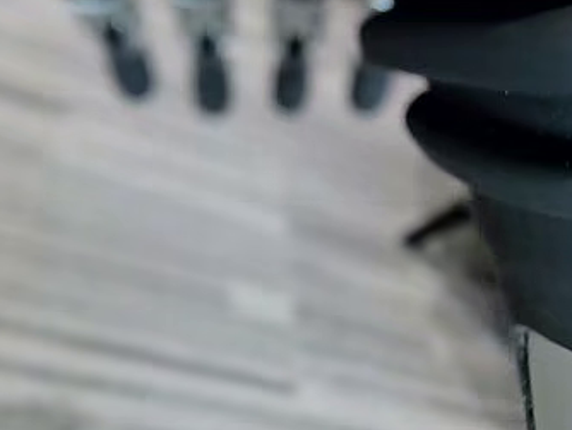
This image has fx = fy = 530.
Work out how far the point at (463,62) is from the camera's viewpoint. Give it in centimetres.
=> 7.2 cm
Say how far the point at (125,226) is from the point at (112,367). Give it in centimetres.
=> 14.2 cm
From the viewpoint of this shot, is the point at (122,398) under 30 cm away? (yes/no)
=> no
